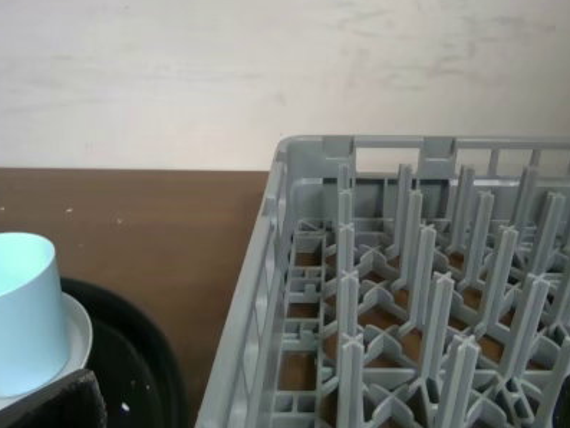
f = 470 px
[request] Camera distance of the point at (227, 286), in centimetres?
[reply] I'd estimate 41.7 centimetres.
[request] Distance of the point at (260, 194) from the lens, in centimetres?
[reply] Roughly 57.9 centimetres from the viewpoint.
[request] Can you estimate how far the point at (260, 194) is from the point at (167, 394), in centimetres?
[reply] roughly 32.0 centimetres
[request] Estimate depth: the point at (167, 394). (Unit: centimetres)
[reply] Maybe 29.2 centimetres.
